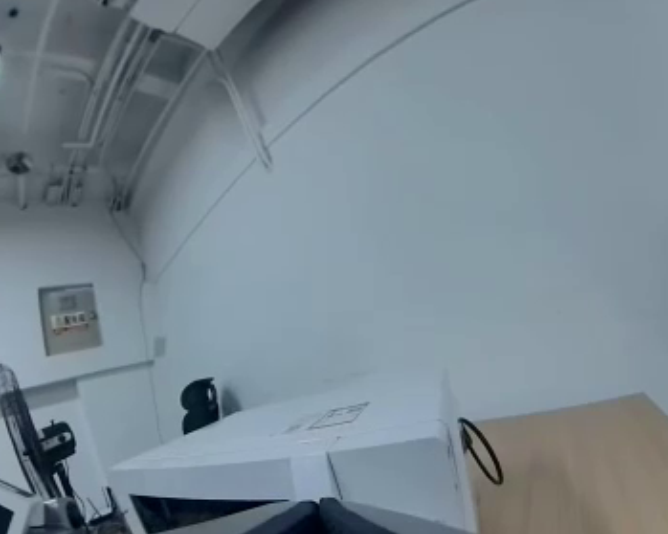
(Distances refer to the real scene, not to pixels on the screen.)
What's the as-the-crow-flies distance from the point at (154,249) to the point at (332,159)? About 2.07 m, straight-line.
What's the as-the-crow-flies distance from the point at (173,123) to the point at (60,452)? About 2.50 m, straight-line.
What's the as-the-crow-flies distance from the point at (64,295) to the point at (423,481)? About 3.18 m, straight-line.
Give the depth of the point at (154,249) relative to the camera. I'd say 2.55 m.
Does the point at (173,123) or the point at (152,458) sit farther from the camera? Probably the point at (173,123).
What's the camera's distance to the point at (64,295)? 2.09 m or so.
Farther one, the point at (423,481) or the point at (60,452)? I think the point at (60,452).
What is the depth value of the point at (332,159)? Looks like 1.36 m.
